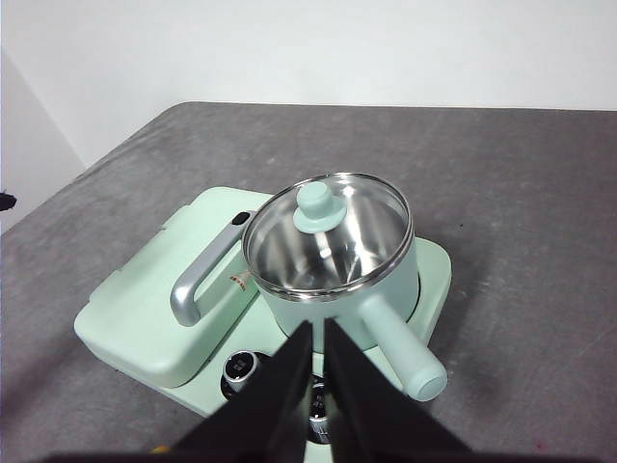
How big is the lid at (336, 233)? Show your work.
True size ≈ 14.9 cm
Edges: (246, 263), (407, 210)
Apparent size = sqrt((407 - 246)^2 + (263 - 210)^2) = 169 px
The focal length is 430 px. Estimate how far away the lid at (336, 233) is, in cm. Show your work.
Distance = focal length * true size / apparent size = 430 * 14.9 / 169 = 37.9 cm
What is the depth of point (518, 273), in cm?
47.7
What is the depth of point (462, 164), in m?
0.639
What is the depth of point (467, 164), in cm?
63.6
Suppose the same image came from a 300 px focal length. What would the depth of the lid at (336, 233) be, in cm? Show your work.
Distance = focal length * true size / apparent size = 300 * 14.9 / 169 = 26.4 cm
